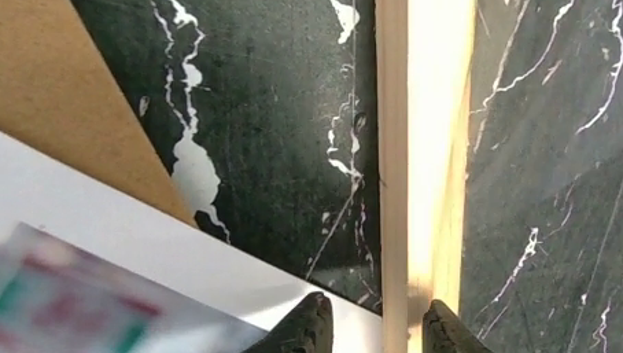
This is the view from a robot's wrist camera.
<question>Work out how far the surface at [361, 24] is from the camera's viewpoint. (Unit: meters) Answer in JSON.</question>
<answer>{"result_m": 0.135}</answer>
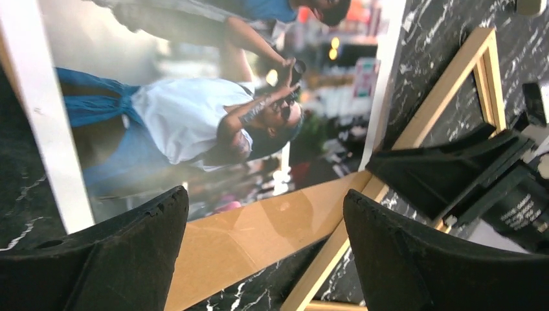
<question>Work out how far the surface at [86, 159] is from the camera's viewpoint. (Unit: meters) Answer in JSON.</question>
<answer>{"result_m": 0.172}</answer>
